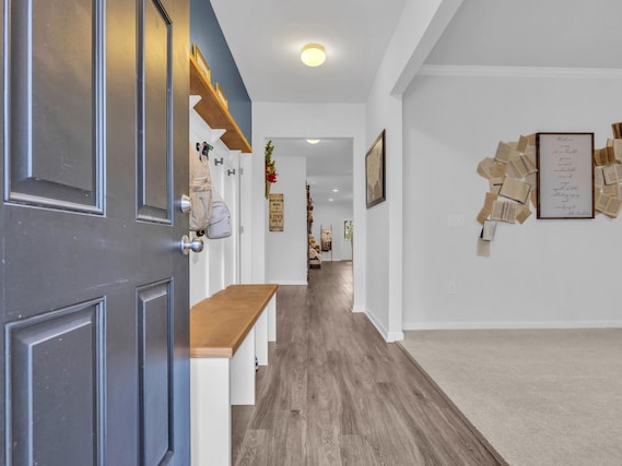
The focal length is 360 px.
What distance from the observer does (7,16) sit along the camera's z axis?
1.49ft

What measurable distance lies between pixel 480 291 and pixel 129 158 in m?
3.32

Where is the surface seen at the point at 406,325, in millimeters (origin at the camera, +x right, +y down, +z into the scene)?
(885, 864, 3313)

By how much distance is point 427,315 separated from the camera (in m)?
3.33

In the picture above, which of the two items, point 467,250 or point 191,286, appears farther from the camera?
point 467,250

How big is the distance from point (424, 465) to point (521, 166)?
2.89 metres

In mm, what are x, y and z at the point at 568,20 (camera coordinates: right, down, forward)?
(1918, -1584, 2628)

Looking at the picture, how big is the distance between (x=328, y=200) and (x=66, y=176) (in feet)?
41.3

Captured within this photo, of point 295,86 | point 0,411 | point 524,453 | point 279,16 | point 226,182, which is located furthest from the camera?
point 295,86

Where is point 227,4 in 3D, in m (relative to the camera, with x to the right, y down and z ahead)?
(-0.58, -1.59, 2.49)

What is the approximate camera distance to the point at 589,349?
270 centimetres

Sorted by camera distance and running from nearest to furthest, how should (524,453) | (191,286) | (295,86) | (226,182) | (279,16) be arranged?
(524,453)
(191,286)
(279,16)
(226,182)
(295,86)

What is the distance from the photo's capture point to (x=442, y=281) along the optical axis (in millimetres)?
3325

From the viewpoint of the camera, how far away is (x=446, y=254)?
3326 mm

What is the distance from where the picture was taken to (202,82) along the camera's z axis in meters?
1.76

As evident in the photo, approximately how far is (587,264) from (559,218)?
52cm

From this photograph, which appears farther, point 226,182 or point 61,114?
point 226,182

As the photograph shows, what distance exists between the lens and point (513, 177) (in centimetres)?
332

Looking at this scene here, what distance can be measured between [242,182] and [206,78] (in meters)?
2.31

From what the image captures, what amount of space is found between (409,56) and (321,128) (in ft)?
6.43

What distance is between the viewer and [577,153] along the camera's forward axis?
3338 millimetres

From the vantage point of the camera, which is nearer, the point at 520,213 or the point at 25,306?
the point at 25,306

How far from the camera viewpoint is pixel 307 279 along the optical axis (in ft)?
24.2
